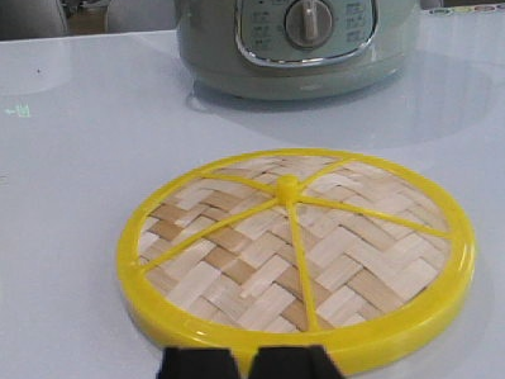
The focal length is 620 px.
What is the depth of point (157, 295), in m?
0.345
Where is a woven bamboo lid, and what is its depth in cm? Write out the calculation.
Location: (338, 251)
Endpoints: (117, 256), (472, 265)
Size in the image = sqrt((472 - 117)^2 + (265 - 256)^2) = 355 px
Physical size ≈ 20.8 cm
Distance = focal length * physical size / size in the image = 620 * 20.8 / 355 = 36.3 cm
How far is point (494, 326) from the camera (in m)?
0.336
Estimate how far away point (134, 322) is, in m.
0.362
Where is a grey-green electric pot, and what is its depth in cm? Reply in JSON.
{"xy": [287, 17], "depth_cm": 52.3}
